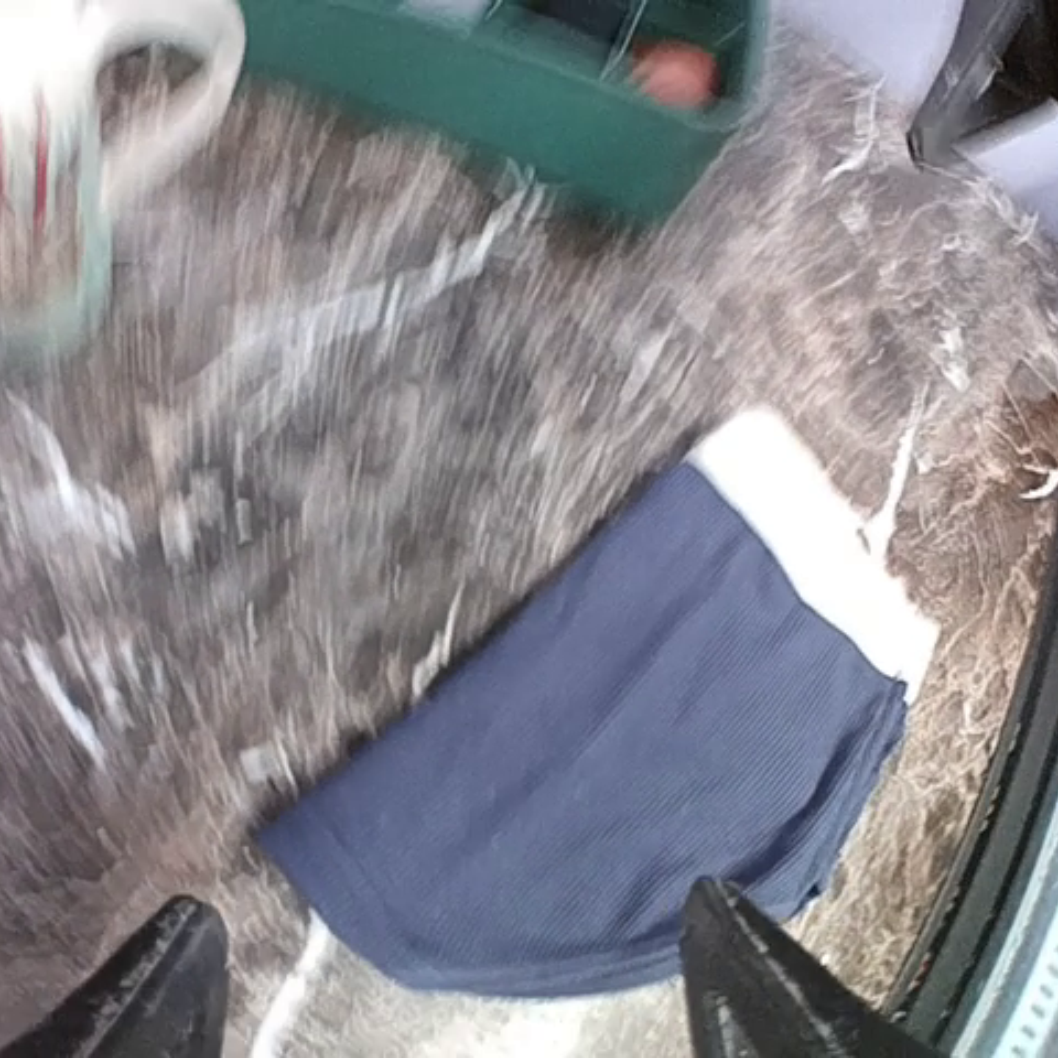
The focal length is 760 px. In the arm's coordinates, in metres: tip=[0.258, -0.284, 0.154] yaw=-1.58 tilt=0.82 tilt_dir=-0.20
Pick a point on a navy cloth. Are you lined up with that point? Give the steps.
Navy cloth: at (668, 726)
Where the gripper would land if lowered straight down: (371, 874)
Error right in the image ≈ 0.101 m
Error up in the image ≈ 0.045 m
Image right, in the arm's axes = (cos(yaw), sin(yaw)) = (cos(-1.58), sin(-1.58)) = (-0.009, -1.000)
Image up, in the arm's axes = (-sin(yaw), cos(yaw)) = (1.000, -0.009)
Move = error right × image right + error up × image up = 0.101 × (-0.009, -1.000) + 0.045 × (1.000, -0.009) = (0.044, -0.101) m
Goal = tip + move = (0.258, -0.284) + (0.044, -0.101) = (0.302, -0.385) m
Length of the move = √(0.044² + (-0.101)²) = 0.110 m
Lined up (within 0.02 m)? 0.110 ≥ 0.02, so no
